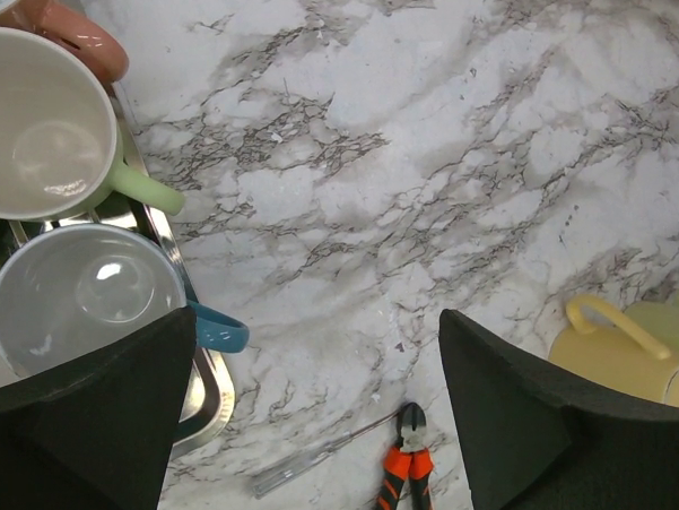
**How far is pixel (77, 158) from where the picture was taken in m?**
0.283 m.

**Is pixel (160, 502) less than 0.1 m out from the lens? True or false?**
False.

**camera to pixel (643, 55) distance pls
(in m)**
0.452 m.

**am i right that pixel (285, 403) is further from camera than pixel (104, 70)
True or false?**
True.

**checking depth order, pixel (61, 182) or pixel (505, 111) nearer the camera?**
Pixel (61, 182).

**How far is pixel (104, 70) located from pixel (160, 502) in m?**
0.289 m.

